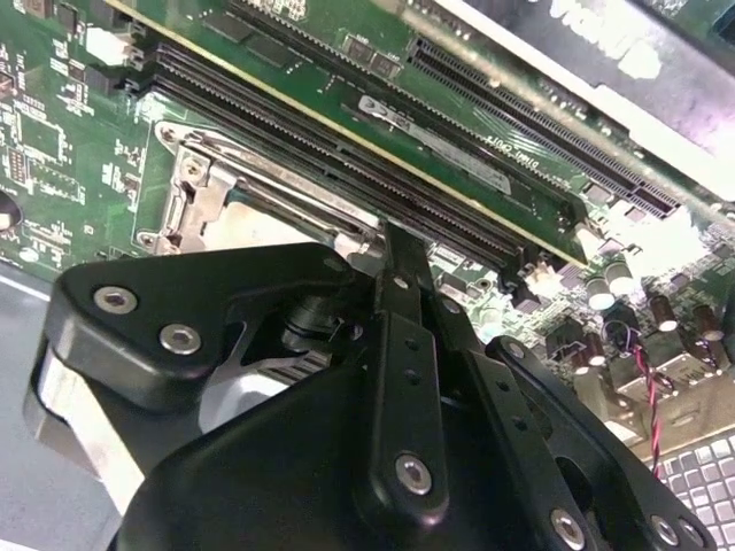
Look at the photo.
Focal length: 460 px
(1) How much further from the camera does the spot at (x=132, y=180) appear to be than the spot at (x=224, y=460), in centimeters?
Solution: 11.2 cm
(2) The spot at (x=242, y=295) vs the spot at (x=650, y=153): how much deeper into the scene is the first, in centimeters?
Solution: 2.7 cm
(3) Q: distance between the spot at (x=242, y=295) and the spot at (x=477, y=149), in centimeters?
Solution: 8.6 cm
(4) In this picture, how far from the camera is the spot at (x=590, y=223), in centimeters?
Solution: 13.9 cm
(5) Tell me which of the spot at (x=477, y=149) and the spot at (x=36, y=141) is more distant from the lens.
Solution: The spot at (x=36, y=141)
